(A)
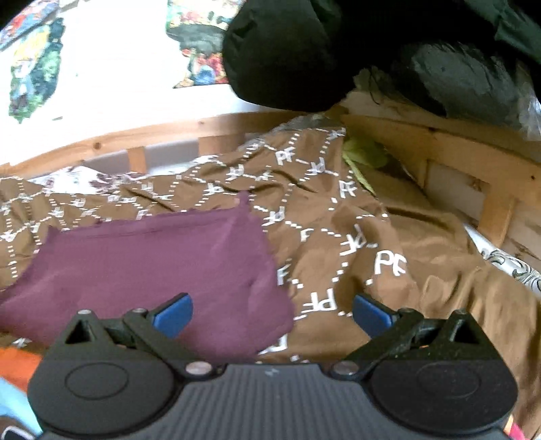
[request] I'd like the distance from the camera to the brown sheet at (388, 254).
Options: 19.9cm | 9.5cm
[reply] 19.9cm
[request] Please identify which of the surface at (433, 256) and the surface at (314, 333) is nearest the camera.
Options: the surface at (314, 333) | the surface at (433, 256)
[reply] the surface at (314, 333)
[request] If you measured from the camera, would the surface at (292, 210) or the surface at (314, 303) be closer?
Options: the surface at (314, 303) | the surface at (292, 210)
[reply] the surface at (314, 303)
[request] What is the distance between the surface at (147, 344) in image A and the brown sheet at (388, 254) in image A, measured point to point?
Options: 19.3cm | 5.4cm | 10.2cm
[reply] 19.3cm
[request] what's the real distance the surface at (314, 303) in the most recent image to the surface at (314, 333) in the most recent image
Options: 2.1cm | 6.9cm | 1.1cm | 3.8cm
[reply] 3.8cm
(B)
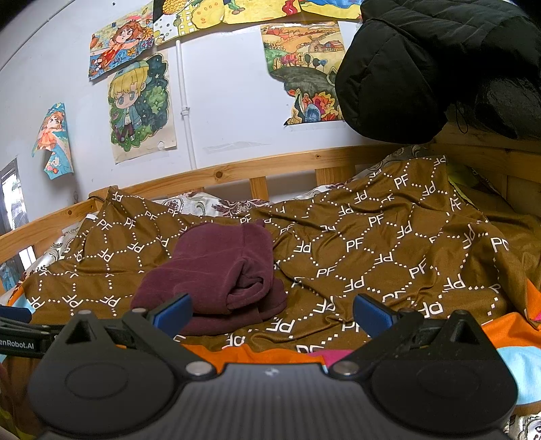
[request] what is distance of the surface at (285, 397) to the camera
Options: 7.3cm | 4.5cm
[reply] 4.5cm
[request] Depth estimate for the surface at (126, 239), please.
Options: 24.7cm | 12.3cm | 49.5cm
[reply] 49.5cm
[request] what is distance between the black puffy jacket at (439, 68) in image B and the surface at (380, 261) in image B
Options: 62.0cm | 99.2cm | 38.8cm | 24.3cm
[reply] 38.8cm
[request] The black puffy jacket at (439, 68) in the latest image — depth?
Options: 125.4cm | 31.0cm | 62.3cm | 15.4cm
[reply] 31.0cm
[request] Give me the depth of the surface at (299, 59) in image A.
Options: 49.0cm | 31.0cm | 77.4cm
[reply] 31.0cm
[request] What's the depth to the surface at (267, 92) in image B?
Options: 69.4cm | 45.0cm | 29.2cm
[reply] 69.4cm
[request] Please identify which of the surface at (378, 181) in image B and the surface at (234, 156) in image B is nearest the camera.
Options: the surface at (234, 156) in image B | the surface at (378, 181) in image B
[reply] the surface at (378, 181) in image B
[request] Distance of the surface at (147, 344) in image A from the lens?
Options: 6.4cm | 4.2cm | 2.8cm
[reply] 6.4cm
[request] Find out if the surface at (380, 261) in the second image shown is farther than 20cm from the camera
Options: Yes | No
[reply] Yes
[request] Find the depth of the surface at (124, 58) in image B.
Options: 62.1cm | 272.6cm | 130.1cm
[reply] 62.1cm
